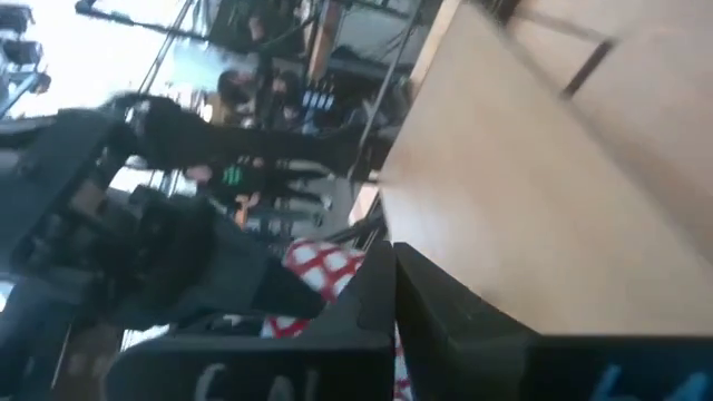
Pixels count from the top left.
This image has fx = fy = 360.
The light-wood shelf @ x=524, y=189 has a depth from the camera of 197 mm.
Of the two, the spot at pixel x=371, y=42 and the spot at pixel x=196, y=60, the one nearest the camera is the spot at pixel x=371, y=42.
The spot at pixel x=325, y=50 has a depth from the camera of 1843 mm.
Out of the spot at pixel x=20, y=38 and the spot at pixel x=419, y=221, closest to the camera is the spot at pixel x=419, y=221.
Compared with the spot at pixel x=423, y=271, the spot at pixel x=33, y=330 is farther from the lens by 60 mm.
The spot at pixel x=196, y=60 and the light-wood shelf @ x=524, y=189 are 2997 mm apart.
